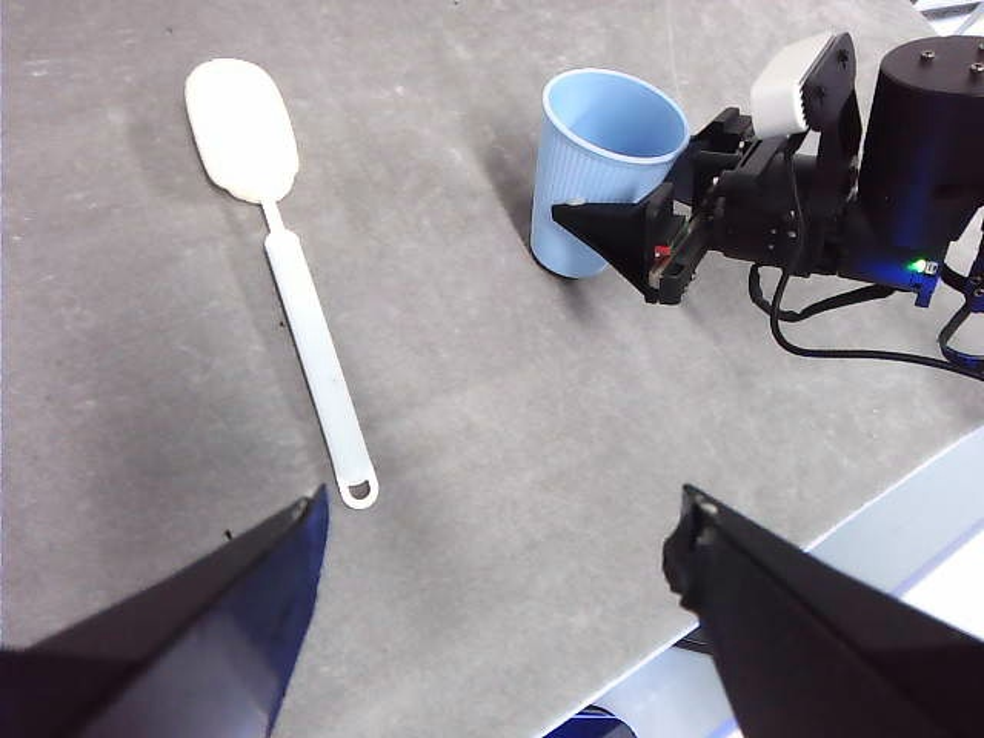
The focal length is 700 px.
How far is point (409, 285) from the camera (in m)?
0.438
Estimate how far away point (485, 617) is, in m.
0.354
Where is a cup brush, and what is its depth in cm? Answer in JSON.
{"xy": [314, 369], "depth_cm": 37.3}
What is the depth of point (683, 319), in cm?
49.2
